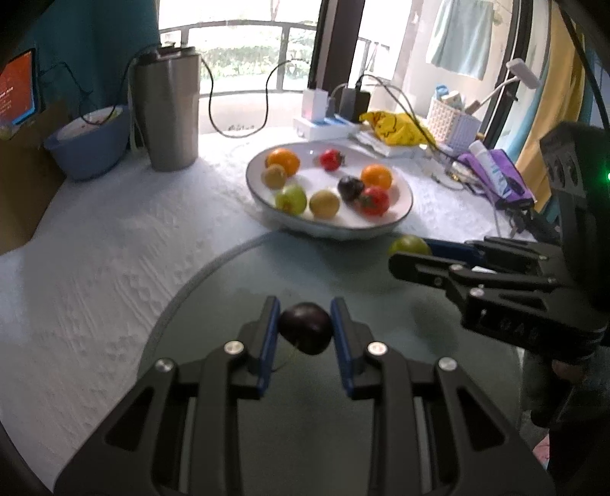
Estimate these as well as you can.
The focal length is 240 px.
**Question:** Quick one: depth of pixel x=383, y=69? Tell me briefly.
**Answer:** That's 1620 mm.

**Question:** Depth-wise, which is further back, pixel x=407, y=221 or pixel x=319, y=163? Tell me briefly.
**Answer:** Pixel x=319, y=163 sits farther back.

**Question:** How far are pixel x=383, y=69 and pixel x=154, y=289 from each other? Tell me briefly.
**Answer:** Around 2396 mm, point to point.

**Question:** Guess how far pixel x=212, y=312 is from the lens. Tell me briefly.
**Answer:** Approximately 146 mm.

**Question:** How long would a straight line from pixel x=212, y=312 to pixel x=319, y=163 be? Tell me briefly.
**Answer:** Just about 225 mm.

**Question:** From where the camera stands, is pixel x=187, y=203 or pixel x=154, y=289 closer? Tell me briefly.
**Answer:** The nearer one is pixel x=154, y=289.

